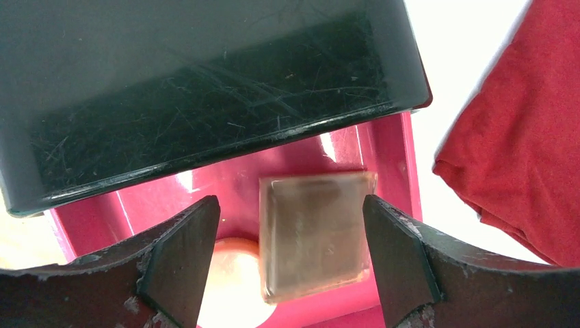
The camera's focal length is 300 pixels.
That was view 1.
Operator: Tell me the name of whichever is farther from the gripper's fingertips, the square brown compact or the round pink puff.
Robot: the round pink puff
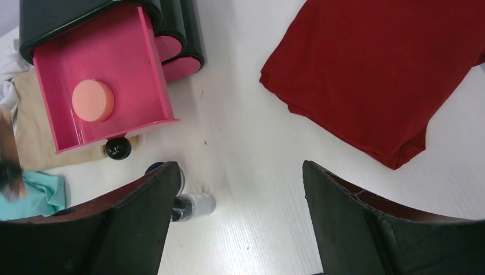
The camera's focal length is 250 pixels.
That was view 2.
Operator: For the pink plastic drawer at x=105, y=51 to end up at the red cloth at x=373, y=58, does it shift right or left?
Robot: right
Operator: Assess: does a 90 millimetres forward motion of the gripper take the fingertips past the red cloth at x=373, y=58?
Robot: nope
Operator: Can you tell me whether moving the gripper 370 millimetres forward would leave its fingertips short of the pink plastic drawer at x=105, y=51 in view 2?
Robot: nope
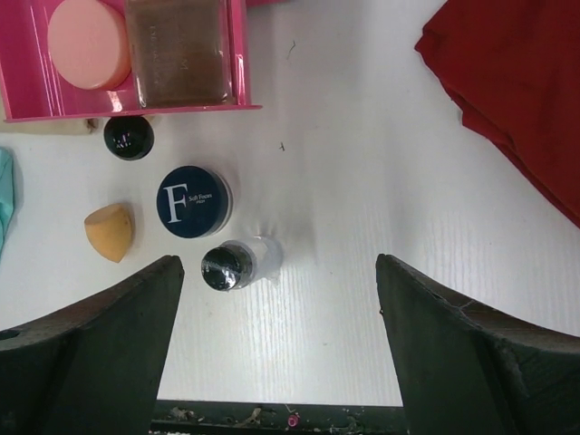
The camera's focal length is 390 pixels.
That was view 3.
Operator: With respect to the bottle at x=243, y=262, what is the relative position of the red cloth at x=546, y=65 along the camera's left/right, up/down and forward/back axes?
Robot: 206 millimetres to the right, 133 millimetres up and 2 millimetres forward
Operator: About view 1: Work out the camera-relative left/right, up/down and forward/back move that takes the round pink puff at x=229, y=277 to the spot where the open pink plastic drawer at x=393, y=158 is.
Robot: 89 millimetres to the right, 66 millimetres up and 7 millimetres back
